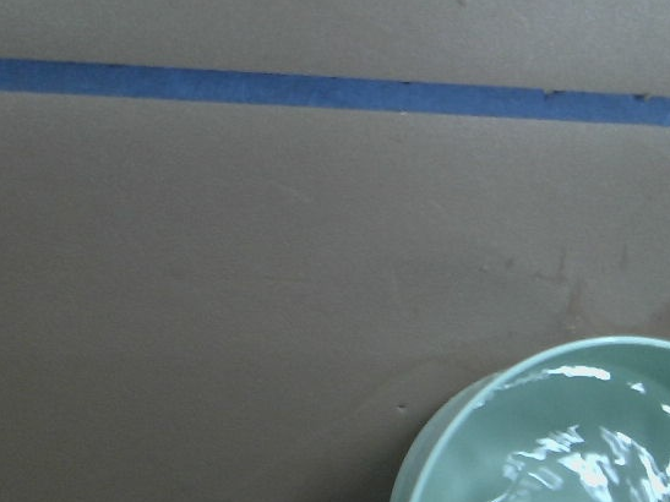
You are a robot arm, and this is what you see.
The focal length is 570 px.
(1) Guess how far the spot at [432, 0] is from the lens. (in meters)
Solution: 0.180 meters
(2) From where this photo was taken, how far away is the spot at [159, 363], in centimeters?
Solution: 16.7 centimeters
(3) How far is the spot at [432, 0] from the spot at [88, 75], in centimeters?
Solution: 10.7 centimeters
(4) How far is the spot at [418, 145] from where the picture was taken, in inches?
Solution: 7.0 inches
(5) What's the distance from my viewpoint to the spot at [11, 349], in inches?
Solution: 6.5 inches
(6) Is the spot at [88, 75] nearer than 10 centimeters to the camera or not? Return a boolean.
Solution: false
